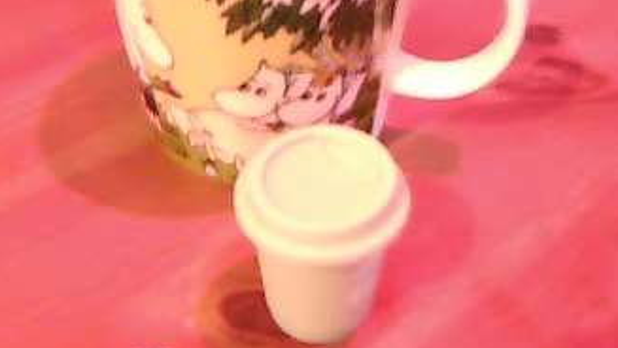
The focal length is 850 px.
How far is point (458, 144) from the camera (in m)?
0.251
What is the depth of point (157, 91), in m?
0.218
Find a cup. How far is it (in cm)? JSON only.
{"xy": [322, 195], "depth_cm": 17.5}
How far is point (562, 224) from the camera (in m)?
0.230
